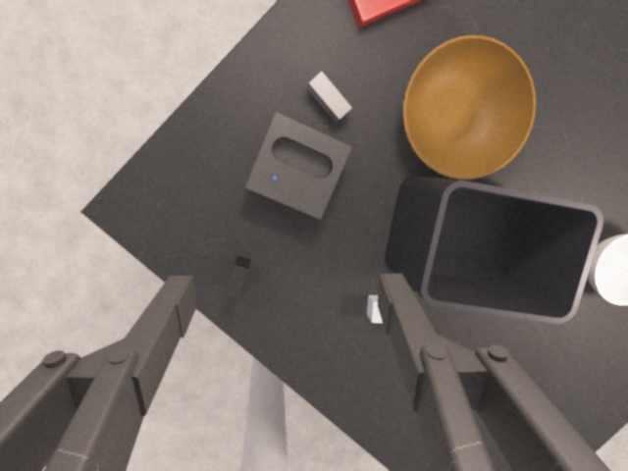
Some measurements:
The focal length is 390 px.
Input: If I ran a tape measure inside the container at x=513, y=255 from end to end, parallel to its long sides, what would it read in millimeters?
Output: roughly 180 mm
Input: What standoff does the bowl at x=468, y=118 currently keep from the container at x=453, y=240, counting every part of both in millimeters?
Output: roughly 5 mm
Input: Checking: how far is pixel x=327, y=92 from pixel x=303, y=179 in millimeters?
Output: roughly 114 mm
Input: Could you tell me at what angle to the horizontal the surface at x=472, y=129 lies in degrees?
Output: roughly 7°
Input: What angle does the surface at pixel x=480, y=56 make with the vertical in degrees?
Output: roughly 33°
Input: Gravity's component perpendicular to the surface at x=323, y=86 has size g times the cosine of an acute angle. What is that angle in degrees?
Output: roughly 0°
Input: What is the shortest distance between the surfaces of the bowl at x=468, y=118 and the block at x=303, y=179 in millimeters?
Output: roughly 71 mm
